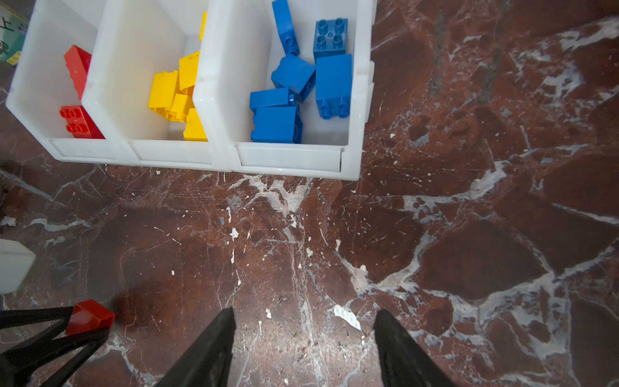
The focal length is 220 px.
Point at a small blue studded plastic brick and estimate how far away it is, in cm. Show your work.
Pixel: (329, 35)
Opposite edges: (314, 38), (346, 40)
Size in pixels = √((346 - 314)² + (40 - 38)²) = 32 px
Real size ≈ 3.1 cm
Distance = focal length × real size / size in pixels = 220 × 3.1 / 32 = 21.3 cm
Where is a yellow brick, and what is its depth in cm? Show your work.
Pixel: (188, 63)
Opposite edges: (184, 93), (189, 54)
Size in pixels = √((189 - 184)² + (93 - 54)²) = 39 px
Real size ≈ 4.1 cm
Distance = focal length × real size / size in pixels = 220 × 4.1 / 39 = 23.1 cm
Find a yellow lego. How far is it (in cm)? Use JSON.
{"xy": [194, 133], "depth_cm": 22.0}
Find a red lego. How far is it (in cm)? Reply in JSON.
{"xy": [91, 316], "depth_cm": 22.5}
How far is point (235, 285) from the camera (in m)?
0.22
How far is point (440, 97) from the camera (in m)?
0.20
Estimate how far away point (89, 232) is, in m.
0.28
